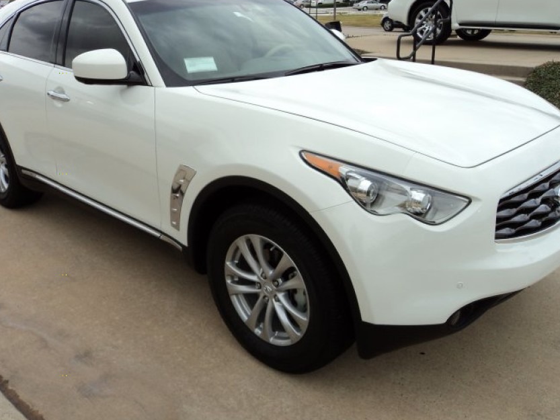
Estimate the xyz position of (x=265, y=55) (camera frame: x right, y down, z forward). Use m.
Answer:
(-0.08, -0.88, 3.22)

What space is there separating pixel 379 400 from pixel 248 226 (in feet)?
3.09

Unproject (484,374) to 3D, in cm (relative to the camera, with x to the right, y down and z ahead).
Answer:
(93, 75, 263)

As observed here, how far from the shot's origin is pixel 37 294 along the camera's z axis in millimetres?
3339

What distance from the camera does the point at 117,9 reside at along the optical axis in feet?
10.4

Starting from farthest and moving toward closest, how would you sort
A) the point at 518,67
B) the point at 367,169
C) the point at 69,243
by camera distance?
1. the point at 518,67
2. the point at 69,243
3. the point at 367,169

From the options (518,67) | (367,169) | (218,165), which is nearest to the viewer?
(367,169)

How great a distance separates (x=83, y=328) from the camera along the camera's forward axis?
118 inches

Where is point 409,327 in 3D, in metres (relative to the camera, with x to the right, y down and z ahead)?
(0.48, 0.43, 2.13)

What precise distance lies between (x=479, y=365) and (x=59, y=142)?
8.91 ft

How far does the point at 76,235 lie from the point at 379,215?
278 cm

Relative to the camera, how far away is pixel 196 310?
3.18 metres

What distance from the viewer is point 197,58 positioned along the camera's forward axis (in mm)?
3016

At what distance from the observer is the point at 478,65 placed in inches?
329

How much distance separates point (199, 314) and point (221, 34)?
157 centimetres

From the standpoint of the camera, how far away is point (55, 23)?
371 cm

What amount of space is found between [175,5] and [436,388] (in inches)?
97.1

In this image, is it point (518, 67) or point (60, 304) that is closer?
point (60, 304)

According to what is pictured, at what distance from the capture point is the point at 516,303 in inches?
124

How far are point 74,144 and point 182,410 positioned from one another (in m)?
1.78

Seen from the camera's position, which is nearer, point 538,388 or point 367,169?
point 367,169

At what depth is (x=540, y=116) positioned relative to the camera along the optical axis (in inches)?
107

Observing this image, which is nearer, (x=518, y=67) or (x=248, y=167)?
(x=248, y=167)
